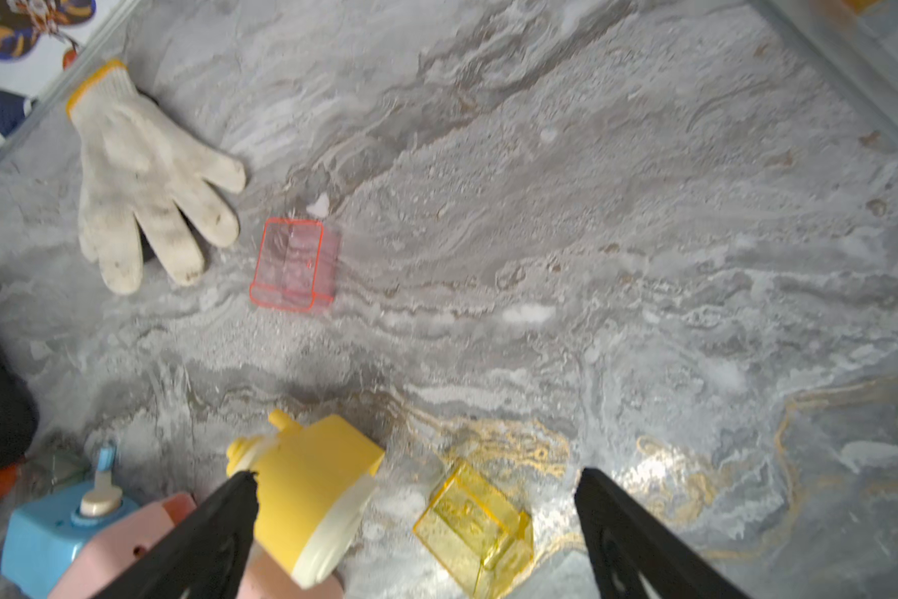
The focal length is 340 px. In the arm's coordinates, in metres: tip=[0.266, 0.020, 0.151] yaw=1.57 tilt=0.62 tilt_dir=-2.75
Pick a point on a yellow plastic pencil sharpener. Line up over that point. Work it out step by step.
Yellow plastic pencil sharpener: pixel (312, 488)
Where the gripper would land: (478, 399)
Offset right in the image ~ -0.083 m
Offset up in the image ~ -0.036 m
Image right, in the arm's axes = (cos(yaw), sin(yaw)) = (cos(1.57), sin(1.57)) = (0.001, 1.000)
Image up, in the arm's axes = (-sin(yaw), cos(yaw)) = (-1.000, 0.001)
Move = offset right * image right + offset up * image up = -0.083 * (0.001, 1.000) + (-0.036) * (-1.000, 0.001) = (0.036, -0.083) m
Target = tip + move = (0.266, 0.020) + (0.036, -0.083) = (0.302, -0.063) m
Length of the move = sqrt(0.036**2 + (-0.083)**2) = 0.090 m
Lined up before the move (within 0.02 m)? 0.090 >= 0.02, so no
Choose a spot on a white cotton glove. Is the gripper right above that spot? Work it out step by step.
White cotton glove: pixel (150, 183)
Where the gripper would land: (478, 399)
Offset right in the image ~ -0.281 m
Offset up in the image ~ 0.164 m
Image right, in the arm's axes = (cos(yaw), sin(yaw)) = (cos(1.57), sin(1.57)) = (0.001, 1.000)
Image up, in the arm's axes = (-sin(yaw), cos(yaw)) = (-1.000, 0.001)
Move = offset right * image right + offset up * image up = -0.281 * (0.001, 1.000) + 0.164 * (-1.000, 0.001) = (-0.164, -0.281) m
Target = tip + move = (0.266, 0.020) + (-0.164, -0.281) = (0.102, -0.261) m
Length of the move = sqrt((-0.164)**2 + (-0.281)**2) = 0.325 m
Lined up (within 0.02 m)? 0.325 >= 0.02, so no
